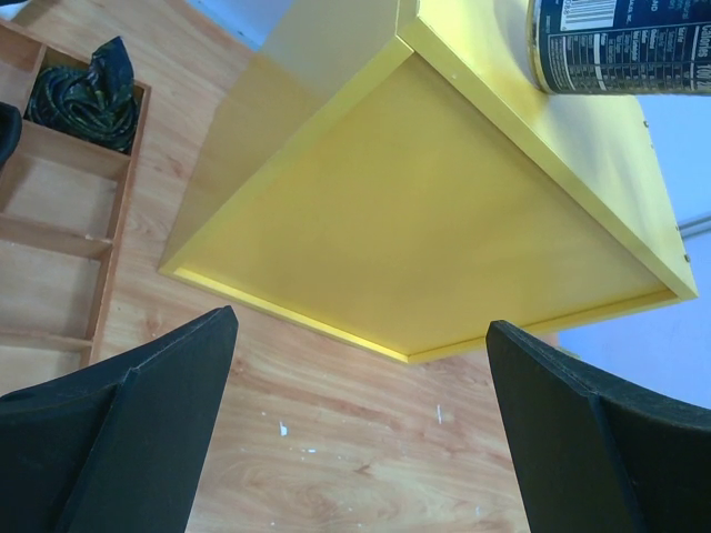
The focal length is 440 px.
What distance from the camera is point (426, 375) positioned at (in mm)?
621

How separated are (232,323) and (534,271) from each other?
285 millimetres

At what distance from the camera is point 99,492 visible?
0.242ft

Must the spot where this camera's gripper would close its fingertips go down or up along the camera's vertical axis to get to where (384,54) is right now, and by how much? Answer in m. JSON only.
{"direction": "up", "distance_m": 0.116}

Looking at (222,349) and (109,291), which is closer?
(222,349)

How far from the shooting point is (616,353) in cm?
88.6

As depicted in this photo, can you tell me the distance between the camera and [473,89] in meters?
0.206

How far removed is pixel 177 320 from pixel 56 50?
0.853ft

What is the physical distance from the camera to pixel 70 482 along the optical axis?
0.219ft

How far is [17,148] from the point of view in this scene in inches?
14.33

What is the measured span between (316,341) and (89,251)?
25.3cm

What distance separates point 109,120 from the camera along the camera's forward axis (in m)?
0.369

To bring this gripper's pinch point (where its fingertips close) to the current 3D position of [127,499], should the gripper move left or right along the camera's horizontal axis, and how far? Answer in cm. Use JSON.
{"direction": "left", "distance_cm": 4.5}

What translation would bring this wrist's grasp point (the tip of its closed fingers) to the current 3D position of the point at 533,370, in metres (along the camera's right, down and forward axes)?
(0.044, 0.006, -0.041)

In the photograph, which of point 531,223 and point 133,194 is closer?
point 531,223

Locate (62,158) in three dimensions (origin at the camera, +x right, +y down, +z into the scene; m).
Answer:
(-0.267, -0.100, 0.382)

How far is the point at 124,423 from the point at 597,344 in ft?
3.322

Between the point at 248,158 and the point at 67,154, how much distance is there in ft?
0.632

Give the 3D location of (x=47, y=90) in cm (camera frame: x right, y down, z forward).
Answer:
(-25.8, -14.7, 35.1)

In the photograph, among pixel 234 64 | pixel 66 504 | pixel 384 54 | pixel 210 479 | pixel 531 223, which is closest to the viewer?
pixel 66 504

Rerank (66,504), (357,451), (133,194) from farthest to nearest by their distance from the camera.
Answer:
(357,451)
(133,194)
(66,504)

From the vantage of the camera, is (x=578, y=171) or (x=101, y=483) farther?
(x=578, y=171)

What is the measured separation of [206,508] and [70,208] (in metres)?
0.294

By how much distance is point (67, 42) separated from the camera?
43.2 centimetres

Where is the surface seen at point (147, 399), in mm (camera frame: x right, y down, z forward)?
(-45, 27, 89)

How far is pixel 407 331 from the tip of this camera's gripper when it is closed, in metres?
0.372

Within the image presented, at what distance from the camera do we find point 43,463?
6.1 cm
